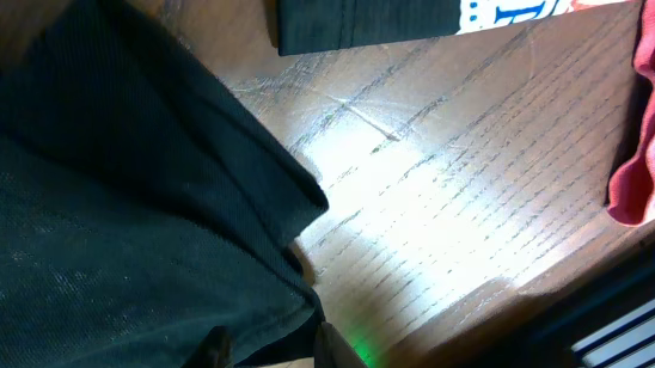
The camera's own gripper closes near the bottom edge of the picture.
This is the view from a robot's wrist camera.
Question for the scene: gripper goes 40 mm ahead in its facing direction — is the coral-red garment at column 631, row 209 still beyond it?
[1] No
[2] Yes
2
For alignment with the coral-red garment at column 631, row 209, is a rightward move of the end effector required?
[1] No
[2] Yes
2
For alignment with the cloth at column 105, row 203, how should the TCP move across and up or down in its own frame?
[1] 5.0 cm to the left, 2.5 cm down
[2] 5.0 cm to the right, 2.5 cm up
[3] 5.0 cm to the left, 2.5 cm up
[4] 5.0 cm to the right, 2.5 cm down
3
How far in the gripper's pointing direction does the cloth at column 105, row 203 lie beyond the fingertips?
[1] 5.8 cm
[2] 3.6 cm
2
